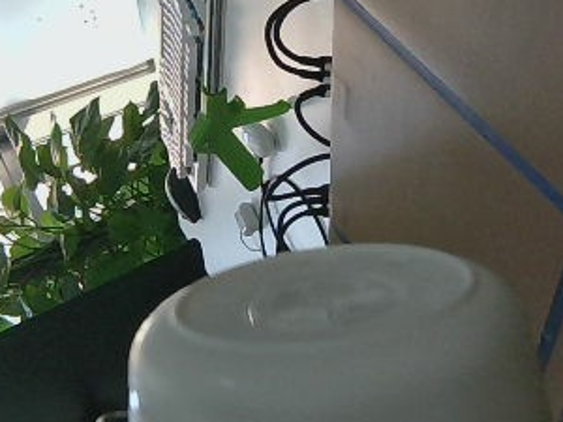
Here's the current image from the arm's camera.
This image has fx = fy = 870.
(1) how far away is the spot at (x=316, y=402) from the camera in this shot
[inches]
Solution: 4.2 inches.
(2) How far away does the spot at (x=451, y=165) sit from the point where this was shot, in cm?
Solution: 52.6 centimeters.
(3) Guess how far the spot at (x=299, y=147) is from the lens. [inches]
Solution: 37.8 inches.
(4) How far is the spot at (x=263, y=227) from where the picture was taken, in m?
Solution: 1.205 meters.
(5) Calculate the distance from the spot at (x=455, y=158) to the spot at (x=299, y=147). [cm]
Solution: 45.2 centimeters.
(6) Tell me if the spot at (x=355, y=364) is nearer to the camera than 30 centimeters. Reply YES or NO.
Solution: YES.
